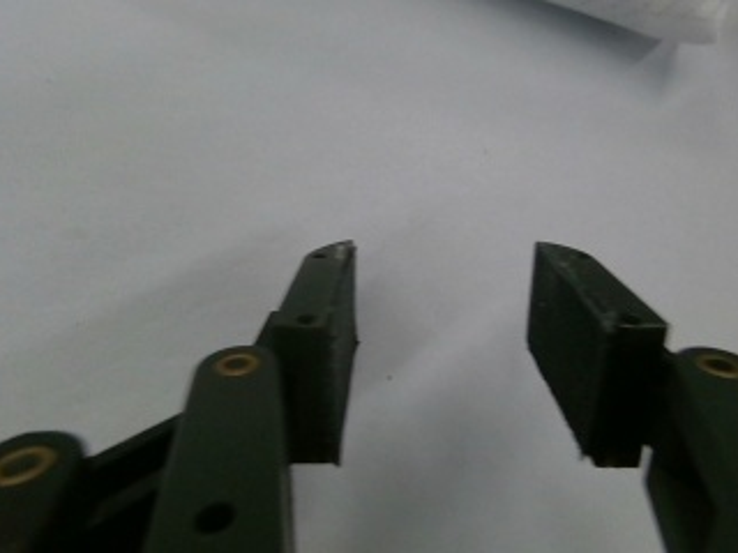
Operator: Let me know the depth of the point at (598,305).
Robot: 0.07 m.
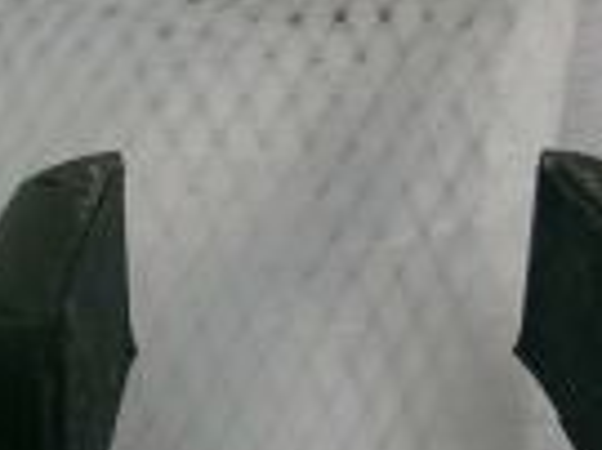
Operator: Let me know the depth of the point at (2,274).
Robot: 0.07 m.
